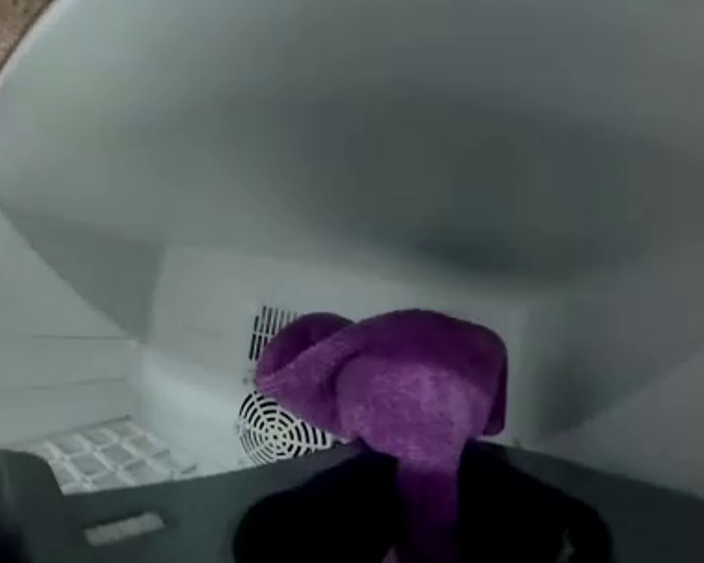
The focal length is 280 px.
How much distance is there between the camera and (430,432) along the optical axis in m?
0.079

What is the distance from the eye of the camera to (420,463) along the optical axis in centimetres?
7.8

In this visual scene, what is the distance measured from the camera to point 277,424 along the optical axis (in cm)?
19.0

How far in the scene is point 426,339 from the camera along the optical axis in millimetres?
86

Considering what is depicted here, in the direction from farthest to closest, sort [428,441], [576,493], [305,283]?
[305,283]
[428,441]
[576,493]

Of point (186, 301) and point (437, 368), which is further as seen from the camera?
point (186, 301)

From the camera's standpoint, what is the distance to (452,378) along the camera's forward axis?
0.080 meters

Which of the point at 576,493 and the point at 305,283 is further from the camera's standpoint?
the point at 305,283

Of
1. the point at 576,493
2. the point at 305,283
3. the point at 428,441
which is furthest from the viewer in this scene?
the point at 305,283

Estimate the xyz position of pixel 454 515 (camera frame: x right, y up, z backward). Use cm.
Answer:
(3.1, -8.1, -7.3)

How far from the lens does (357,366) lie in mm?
91

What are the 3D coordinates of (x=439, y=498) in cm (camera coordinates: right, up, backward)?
(2.6, -7.4, -7.5)

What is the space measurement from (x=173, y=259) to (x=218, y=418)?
131 mm

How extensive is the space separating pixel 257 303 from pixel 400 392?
14.3cm

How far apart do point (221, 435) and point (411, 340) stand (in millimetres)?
188

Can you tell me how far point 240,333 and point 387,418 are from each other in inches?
5.86

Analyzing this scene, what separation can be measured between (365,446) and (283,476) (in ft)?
0.097

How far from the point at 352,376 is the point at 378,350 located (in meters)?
0.013

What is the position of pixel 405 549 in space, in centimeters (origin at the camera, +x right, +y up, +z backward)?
(1.4, -10.1, -7.8)

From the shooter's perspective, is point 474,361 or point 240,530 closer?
point 240,530

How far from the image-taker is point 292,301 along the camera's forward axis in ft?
0.638

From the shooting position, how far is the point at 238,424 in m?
0.198

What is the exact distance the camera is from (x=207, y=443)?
0.648ft
